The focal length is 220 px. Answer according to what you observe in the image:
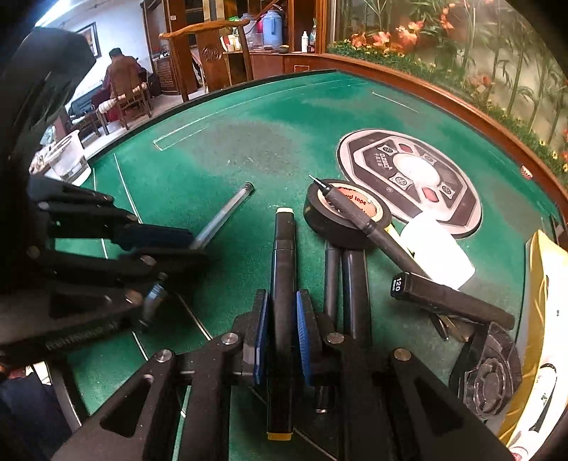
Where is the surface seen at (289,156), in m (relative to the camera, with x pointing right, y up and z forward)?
(0.007, 0.087, 0.219)

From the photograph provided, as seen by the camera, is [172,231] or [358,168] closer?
[172,231]

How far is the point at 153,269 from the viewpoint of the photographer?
9.5 centimetres

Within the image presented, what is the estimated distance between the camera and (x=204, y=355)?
0.221 feet

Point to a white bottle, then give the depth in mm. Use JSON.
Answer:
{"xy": [437, 248], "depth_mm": 114}

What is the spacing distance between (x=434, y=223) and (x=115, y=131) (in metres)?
3.559

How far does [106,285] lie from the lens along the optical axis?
2.63 inches

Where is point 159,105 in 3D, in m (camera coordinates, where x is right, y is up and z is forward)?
(-1.903, 2.046, 2.495)

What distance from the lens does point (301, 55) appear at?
1060 mm

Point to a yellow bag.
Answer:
(540, 319)

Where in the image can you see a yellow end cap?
[280,437]

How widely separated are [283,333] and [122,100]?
3.326m

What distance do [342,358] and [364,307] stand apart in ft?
0.173

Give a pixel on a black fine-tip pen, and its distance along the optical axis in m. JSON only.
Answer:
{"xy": [359, 218], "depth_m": 0.115}

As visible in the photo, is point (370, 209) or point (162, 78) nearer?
point (370, 209)

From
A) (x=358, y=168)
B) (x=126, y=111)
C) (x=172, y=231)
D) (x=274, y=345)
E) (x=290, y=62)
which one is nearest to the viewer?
(x=274, y=345)

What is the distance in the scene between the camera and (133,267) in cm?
8.5

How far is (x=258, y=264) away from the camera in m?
0.144

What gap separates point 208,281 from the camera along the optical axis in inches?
5.40

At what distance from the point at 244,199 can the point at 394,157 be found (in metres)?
0.183

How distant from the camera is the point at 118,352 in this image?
102 millimetres

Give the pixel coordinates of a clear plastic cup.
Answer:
[67, 160]

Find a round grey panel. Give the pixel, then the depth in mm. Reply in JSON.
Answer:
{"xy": [412, 181], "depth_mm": 197}
